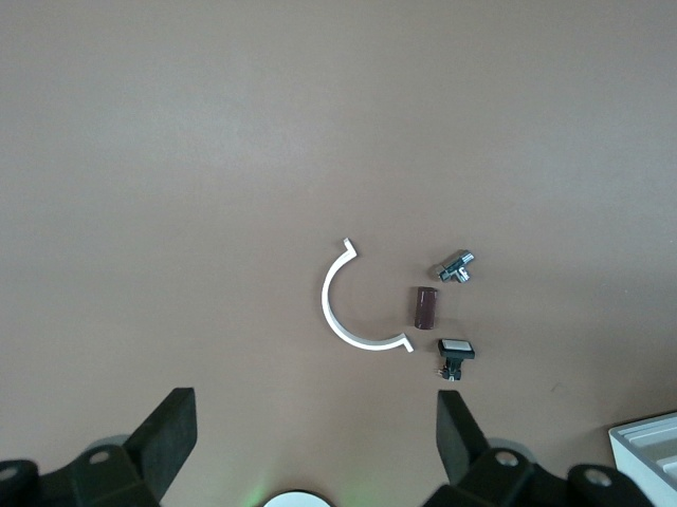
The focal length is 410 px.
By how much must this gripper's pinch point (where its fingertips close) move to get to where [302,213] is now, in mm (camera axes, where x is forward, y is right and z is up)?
(457, -50, 129)

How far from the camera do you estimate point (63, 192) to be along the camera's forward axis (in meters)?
0.62

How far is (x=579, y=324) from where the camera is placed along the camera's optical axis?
639 mm

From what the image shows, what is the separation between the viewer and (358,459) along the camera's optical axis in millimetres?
686

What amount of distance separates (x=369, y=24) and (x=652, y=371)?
689 millimetres

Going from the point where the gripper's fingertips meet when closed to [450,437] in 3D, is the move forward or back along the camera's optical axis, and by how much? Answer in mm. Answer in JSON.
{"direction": "back", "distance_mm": 31}

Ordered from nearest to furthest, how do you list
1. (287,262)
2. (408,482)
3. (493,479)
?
(493,479) < (287,262) < (408,482)

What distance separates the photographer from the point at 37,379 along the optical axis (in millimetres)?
678

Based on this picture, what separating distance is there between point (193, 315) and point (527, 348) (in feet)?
1.75

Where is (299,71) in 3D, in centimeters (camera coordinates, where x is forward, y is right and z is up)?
(58.8, -6.0, 26.9)

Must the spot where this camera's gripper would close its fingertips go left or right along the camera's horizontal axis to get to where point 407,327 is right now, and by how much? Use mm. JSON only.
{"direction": "right", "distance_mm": 114}

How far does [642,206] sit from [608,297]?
0.475 ft

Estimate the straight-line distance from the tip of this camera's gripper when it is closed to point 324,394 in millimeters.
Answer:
530

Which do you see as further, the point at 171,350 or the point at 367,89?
the point at 171,350

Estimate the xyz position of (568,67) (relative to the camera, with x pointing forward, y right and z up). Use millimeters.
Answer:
(576, 322, 271)

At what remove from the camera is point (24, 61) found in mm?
596

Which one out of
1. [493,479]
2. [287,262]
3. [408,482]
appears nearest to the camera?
[493,479]

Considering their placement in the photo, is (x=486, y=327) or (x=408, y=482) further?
(x=408, y=482)

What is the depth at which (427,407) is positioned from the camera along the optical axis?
2.189 feet

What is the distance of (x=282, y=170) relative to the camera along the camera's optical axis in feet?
2.01

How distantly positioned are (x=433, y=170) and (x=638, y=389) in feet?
1.59

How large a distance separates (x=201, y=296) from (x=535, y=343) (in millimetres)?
534

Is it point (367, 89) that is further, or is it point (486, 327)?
point (486, 327)

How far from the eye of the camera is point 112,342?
66.4 centimetres

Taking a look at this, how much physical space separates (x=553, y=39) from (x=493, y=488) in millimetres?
654

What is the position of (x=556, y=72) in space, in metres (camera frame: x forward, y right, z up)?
(0.578, 0.306, 0.265)

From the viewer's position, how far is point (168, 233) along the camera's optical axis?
2.073ft
